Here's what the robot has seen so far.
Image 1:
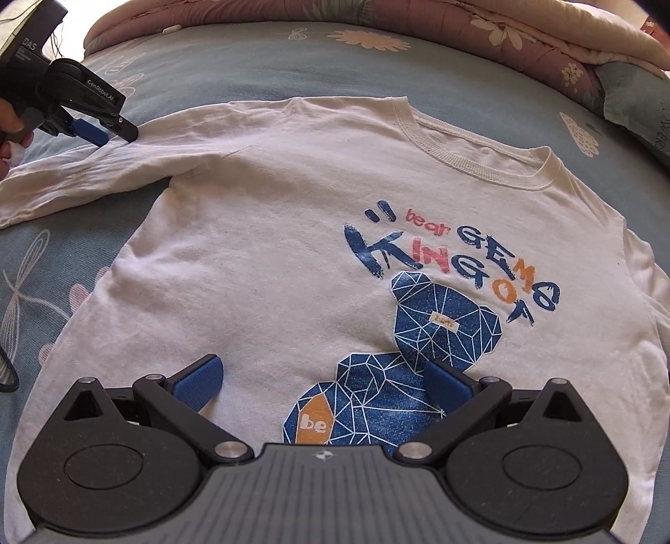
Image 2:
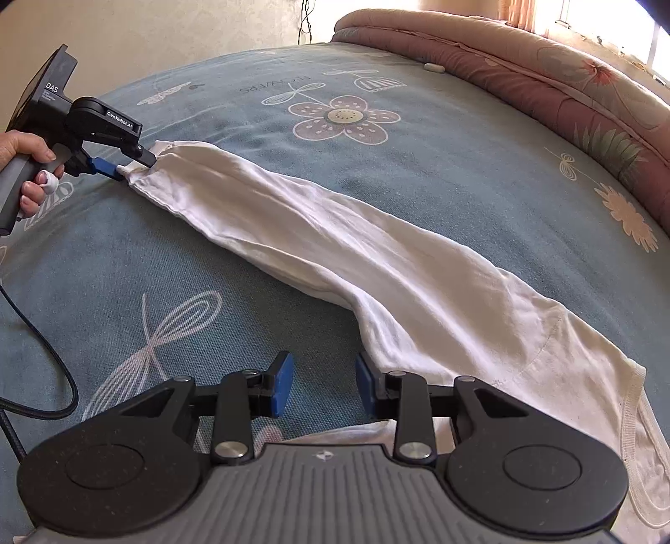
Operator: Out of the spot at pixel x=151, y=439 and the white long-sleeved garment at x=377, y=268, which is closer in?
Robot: the spot at pixel x=151, y=439
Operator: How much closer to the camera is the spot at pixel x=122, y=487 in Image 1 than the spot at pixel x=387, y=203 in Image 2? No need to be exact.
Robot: 236 mm
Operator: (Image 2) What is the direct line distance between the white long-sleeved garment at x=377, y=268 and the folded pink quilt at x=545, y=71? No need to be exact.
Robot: 670 mm
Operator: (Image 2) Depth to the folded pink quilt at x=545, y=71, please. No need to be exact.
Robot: 424 mm
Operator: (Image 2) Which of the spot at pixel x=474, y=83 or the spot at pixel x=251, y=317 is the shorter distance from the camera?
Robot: the spot at pixel x=251, y=317
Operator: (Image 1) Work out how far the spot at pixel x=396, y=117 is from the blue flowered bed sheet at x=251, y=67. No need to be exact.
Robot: 231 mm
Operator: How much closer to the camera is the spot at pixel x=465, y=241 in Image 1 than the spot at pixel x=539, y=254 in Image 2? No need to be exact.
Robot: 54 mm
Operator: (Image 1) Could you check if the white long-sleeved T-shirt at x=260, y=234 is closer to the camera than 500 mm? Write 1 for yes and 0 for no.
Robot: 1
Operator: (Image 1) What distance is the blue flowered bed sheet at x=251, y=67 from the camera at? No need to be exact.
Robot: 336 mm
